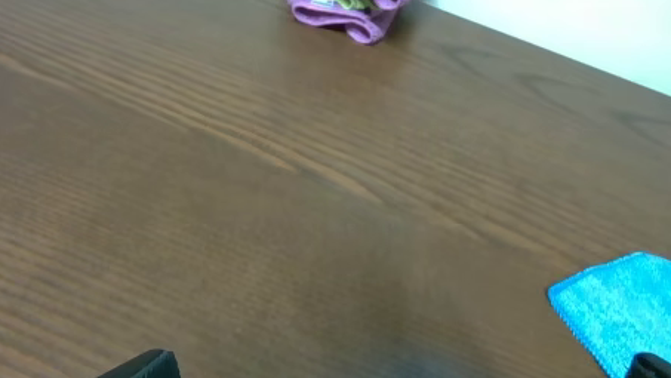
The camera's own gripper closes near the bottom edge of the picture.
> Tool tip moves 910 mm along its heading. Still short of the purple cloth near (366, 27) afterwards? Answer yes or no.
No.
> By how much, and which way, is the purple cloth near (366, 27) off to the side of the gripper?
Left: 3 cm.
